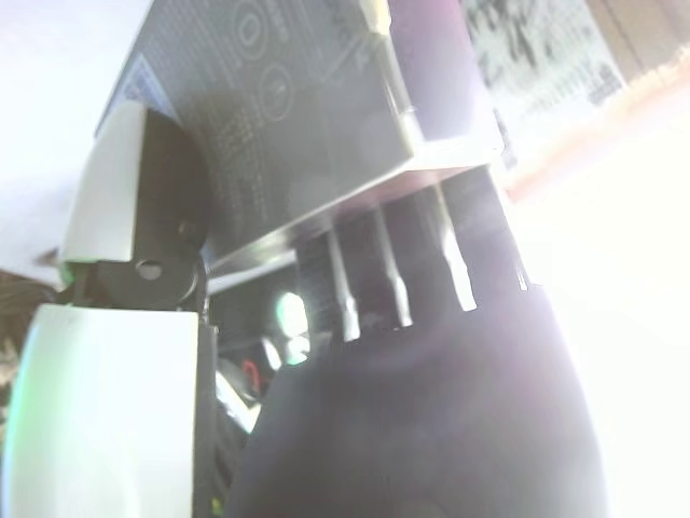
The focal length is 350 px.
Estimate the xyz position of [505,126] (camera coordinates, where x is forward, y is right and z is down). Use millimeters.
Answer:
(202, 77, -85)

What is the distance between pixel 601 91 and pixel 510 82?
0.049m

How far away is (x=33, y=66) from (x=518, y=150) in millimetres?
247

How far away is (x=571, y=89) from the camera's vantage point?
16.5 centimetres

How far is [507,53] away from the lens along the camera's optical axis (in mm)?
185

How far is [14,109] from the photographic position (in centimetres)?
17.9

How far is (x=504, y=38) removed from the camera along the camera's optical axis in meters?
0.184

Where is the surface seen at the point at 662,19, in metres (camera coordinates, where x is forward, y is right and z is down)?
(0.132, 0.113, -0.098)

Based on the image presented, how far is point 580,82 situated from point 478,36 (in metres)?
0.067

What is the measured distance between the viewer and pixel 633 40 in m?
0.140

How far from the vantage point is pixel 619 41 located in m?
0.143

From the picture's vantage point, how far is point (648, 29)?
13.5 cm

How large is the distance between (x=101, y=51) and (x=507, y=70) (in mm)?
206

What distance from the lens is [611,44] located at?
0.146 meters

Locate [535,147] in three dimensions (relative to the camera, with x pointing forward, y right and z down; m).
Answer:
(0.191, 0.090, -0.069)

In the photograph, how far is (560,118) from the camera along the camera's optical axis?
0.174 metres

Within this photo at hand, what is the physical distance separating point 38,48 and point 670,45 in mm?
267
